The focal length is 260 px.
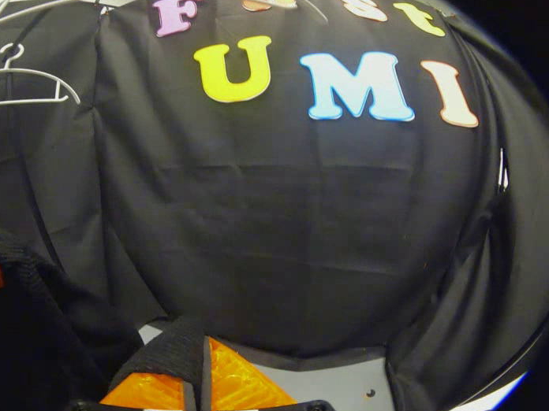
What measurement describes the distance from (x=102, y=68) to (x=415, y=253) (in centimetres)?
151.1

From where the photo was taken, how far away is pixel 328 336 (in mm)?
866

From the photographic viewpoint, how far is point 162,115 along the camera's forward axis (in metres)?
0.862

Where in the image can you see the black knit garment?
[39, 314]

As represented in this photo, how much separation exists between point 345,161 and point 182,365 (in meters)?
0.791

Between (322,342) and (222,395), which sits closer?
(222,395)

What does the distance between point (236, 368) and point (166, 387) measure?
0.035 m

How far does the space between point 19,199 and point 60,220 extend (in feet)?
0.762

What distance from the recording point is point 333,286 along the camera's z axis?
831mm

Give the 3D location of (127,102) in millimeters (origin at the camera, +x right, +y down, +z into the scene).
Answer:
(-558, -510, 835)

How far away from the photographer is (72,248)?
74.9cm

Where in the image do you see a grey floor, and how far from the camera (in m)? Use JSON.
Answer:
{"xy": [323, 385], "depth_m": 0.755}

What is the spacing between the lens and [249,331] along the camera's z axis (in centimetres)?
88.8

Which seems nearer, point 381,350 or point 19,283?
point 19,283

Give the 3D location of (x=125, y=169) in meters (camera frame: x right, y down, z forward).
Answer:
(-0.586, -0.182, 0.884)

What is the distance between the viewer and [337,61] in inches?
28.61

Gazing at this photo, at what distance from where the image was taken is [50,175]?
674 mm

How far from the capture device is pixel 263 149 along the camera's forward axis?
32.51 inches
